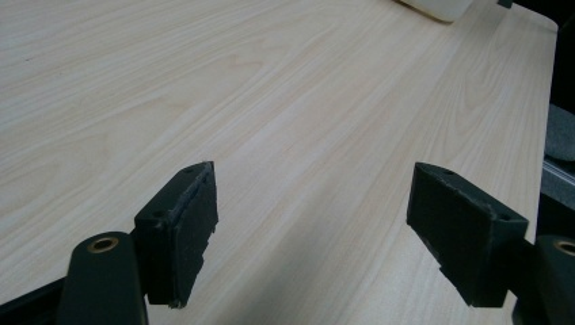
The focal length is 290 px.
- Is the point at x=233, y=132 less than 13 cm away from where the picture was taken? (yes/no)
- No
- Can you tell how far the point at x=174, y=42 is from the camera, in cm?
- Approximately 24.4 cm
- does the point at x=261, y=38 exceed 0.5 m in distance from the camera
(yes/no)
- No
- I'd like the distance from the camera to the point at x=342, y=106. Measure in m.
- Approximately 0.236 m
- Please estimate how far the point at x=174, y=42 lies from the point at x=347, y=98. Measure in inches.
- Approximately 6.0 in
